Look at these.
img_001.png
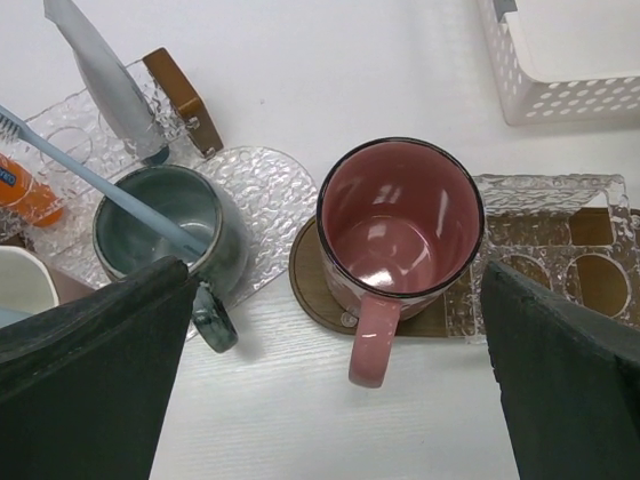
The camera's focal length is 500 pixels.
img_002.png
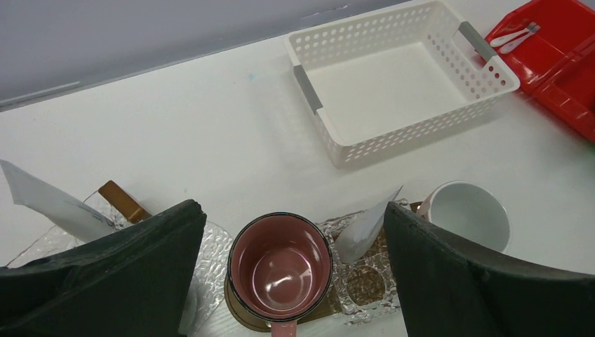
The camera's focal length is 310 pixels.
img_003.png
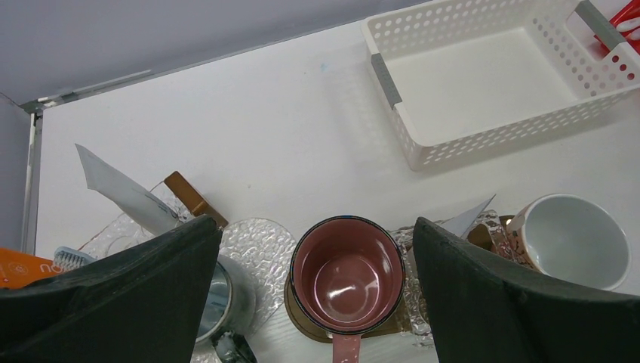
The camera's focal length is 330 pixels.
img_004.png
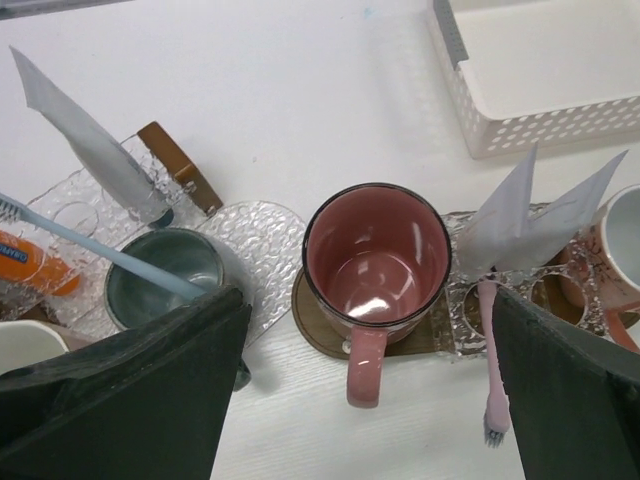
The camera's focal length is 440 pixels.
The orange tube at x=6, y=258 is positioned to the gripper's left.
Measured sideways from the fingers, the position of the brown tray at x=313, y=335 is 0.050 m left.
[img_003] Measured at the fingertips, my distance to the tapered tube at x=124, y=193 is 0.208 m.
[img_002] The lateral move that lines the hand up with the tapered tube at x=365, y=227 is 0.055 m right.
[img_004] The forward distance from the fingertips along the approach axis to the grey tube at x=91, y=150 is 0.135 m.
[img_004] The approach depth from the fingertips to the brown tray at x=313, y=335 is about 0.082 m.
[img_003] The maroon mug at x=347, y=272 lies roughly 0.207 m from the fingertips.
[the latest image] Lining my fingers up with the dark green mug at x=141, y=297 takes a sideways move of 0.168 m left.
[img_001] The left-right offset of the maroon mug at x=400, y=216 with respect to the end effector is 0.040 m right.
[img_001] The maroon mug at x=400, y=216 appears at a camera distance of 0.355 m.
